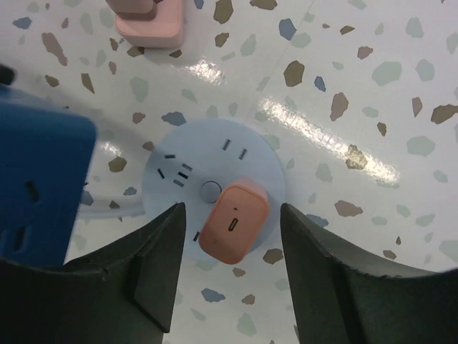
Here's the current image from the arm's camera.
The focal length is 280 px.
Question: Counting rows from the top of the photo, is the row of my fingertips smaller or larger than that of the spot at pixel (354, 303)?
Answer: Smaller

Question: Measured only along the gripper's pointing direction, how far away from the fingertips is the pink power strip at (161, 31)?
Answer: 4.4 inches

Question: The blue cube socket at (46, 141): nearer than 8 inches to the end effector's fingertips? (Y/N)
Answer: Y

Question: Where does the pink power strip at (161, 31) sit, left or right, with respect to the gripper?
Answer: Left

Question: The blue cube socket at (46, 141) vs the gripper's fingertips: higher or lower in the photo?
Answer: Higher

